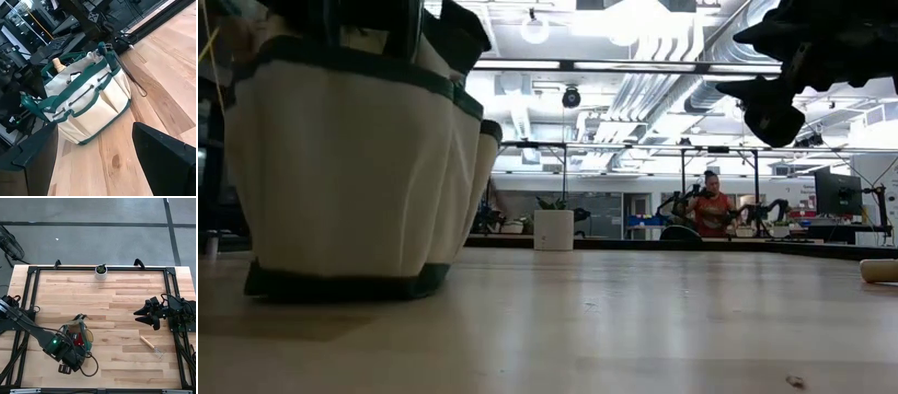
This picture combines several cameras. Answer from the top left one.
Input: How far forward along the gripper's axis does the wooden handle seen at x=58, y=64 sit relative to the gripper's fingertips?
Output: 36.4 centimetres
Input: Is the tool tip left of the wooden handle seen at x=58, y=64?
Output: no
